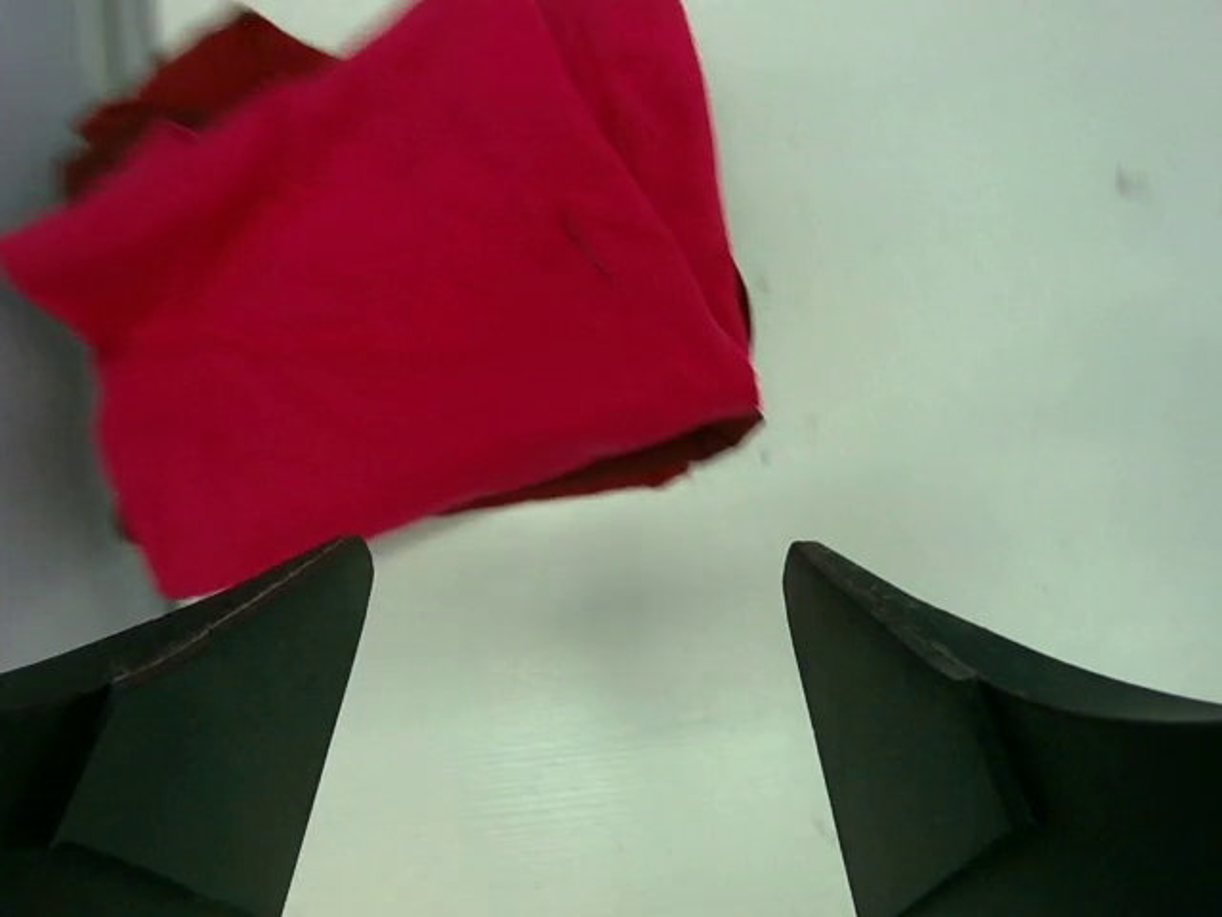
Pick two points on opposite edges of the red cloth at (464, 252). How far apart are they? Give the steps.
Real size ≈ 27.7 cm
Endpoints: (98, 360), (715, 179)
Apparent size = √((715 - 98)² + (360 - 179)²) = 643 px
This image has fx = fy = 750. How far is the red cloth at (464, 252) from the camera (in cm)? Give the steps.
Depth = focal length × real size / apparent size = 750 × 27.7 / 643 = 32.3 cm
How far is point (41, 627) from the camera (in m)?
0.327
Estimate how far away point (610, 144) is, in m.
0.293
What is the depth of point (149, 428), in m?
0.312
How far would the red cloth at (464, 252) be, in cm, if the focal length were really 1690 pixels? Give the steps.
Depth = focal length × real size / apparent size = 1690 × 27.7 / 643 = 72.8 cm
